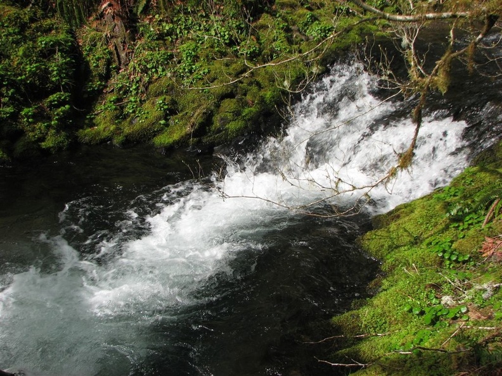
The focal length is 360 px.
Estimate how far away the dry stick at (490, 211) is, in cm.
457.8
